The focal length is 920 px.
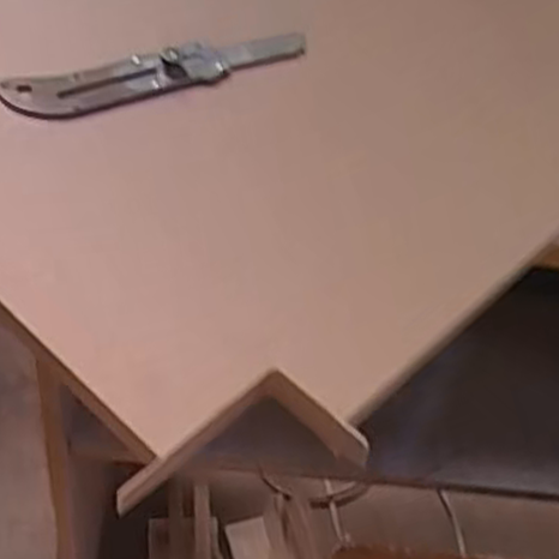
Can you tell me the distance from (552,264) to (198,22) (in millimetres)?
393

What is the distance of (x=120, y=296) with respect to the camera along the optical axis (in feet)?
2.29

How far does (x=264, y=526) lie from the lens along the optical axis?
4.307 ft

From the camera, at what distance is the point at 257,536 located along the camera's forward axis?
1.27 meters

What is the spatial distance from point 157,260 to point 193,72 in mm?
165

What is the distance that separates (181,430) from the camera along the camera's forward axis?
2.592ft

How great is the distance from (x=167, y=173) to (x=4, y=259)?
0.488 ft

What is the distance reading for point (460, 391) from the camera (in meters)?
0.84

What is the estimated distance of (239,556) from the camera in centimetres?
125.3

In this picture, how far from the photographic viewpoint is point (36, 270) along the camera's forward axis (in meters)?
0.66

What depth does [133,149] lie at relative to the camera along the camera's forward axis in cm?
56.4

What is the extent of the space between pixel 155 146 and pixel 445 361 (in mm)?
379

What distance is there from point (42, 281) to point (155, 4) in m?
0.24

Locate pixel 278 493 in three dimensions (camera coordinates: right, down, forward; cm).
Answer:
(-0.1, 29.3, 124.6)

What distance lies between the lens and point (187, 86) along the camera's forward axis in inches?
21.41

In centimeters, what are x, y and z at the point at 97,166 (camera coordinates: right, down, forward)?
(-11.2, -6.9, 56.8)

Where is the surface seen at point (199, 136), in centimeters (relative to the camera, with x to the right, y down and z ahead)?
(-4.9, -8.8, 57.1)

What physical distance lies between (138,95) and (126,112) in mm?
13
